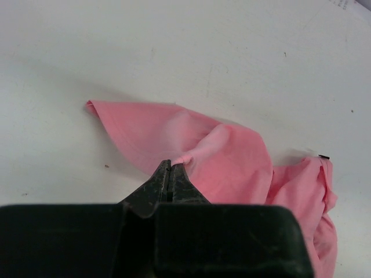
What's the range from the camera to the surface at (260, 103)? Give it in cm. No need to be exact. Roughly 44 centimetres
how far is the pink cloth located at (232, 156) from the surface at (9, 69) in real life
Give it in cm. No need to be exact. Roughly 37 centimetres
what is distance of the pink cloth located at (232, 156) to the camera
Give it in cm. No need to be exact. Roughly 40 centimetres
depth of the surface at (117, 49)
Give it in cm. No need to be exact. Roughly 37 centimetres
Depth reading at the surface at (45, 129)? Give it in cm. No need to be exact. Roughly 34 centimetres
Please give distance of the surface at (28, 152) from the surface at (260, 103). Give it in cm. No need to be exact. Roughly 40 centimetres
